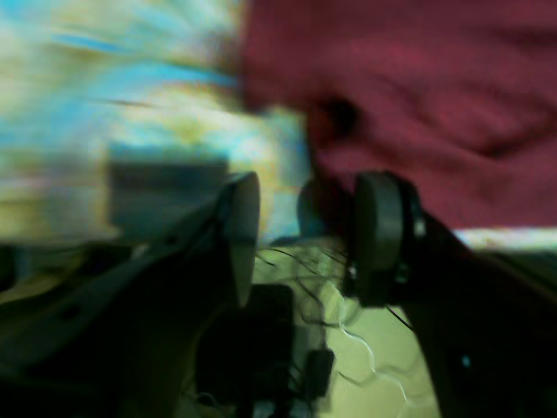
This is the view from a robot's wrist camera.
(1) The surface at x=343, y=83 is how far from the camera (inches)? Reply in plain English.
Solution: Approximately 4.8 inches.
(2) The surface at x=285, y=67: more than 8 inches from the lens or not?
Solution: no
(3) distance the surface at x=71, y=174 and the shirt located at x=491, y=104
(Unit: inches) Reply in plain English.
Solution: ~6.8 inches
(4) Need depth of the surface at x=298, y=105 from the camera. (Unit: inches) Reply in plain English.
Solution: Maybe 4.8 inches.
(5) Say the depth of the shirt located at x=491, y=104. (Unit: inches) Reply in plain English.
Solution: Depth: 5.0 inches.
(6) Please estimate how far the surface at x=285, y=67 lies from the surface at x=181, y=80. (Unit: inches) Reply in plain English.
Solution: Close to 1.5 inches.
